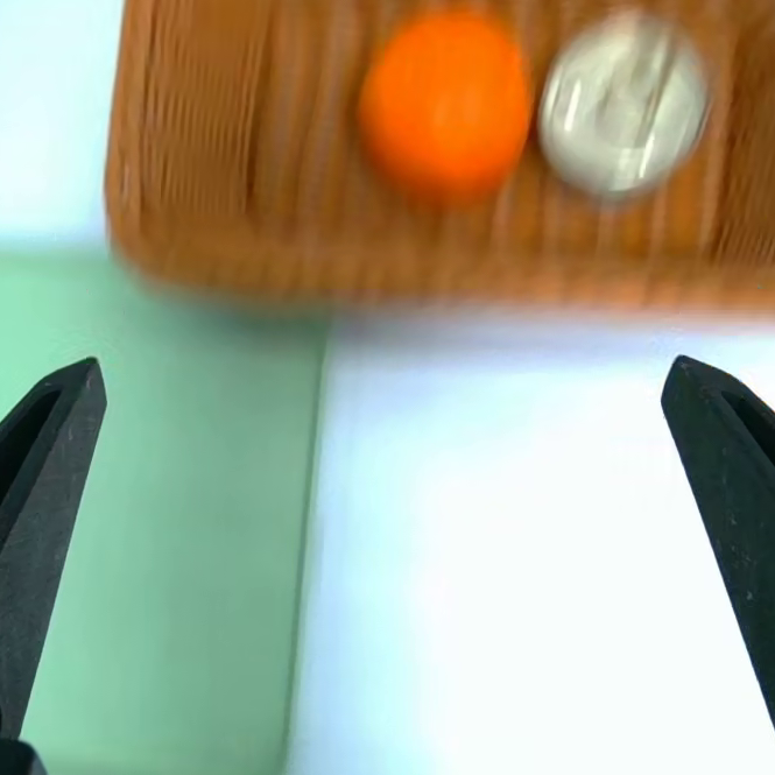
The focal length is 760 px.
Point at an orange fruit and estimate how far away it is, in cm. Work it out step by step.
Pixel: (446, 87)
Edges: (359, 106), (532, 106)
Apparent size = 532 - 359 = 173 px
Actual size ≈ 7.0 cm
Distance = focal length · actual size / apparent size = 760 · 7.0 / 173 = 30.8 cm
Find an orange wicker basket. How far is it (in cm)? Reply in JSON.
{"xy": [255, 213], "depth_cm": 37.2}
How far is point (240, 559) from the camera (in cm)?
37.5
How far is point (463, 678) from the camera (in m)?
0.35
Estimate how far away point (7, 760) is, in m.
0.06
